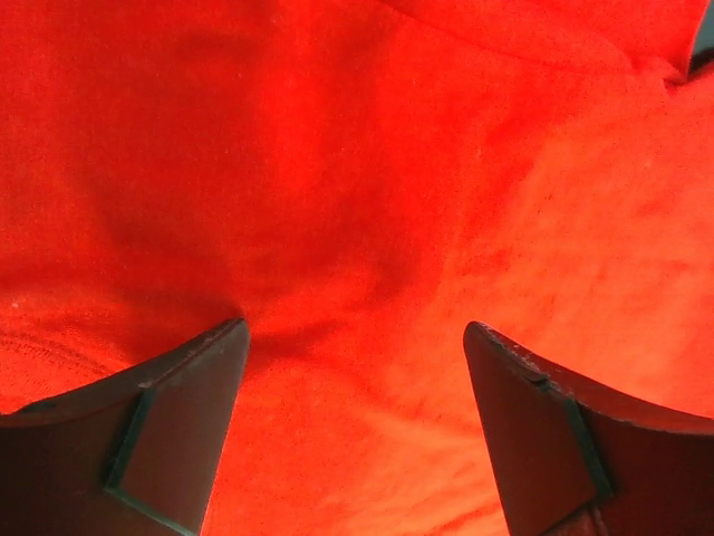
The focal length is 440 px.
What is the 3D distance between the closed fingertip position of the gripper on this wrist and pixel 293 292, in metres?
0.02

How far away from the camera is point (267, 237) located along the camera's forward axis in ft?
0.46

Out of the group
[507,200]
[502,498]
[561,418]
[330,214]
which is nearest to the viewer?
[561,418]

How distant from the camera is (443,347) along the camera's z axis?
0.18 m

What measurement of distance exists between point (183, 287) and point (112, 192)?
0.03 m

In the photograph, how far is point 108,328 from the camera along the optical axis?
0.13 meters

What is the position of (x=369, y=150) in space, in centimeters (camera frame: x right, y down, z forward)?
(0.4, -3.9, 14.0)

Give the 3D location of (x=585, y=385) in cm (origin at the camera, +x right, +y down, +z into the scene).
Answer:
(4.7, 2.3, 8.9)

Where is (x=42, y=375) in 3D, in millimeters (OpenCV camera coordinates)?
(-97, 32, 132)

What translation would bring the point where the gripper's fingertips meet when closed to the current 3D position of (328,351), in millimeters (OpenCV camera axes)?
(-9, 10, 15)

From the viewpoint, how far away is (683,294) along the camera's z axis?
0.741ft

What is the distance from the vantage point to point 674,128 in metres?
0.18

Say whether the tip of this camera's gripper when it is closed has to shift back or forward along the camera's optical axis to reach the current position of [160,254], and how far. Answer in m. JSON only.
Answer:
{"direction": "back", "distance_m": 0.019}

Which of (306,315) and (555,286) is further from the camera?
(555,286)

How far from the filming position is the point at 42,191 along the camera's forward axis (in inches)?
4.46

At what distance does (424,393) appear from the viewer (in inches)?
7.48

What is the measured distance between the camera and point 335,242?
148 mm

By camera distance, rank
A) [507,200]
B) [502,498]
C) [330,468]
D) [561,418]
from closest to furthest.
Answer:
[561,418] < [502,498] < [507,200] < [330,468]

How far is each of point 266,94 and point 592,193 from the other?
0.14 meters

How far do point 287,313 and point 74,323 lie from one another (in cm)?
6.4

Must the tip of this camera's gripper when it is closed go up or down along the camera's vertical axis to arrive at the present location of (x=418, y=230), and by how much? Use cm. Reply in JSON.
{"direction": "up", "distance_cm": 3.4}

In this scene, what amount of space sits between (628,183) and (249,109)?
6.21 inches

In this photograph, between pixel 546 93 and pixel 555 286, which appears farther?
pixel 555 286

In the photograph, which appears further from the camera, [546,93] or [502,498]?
[546,93]

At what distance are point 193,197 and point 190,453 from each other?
70mm

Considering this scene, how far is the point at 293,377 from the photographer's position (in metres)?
0.16

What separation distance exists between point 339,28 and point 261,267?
75mm
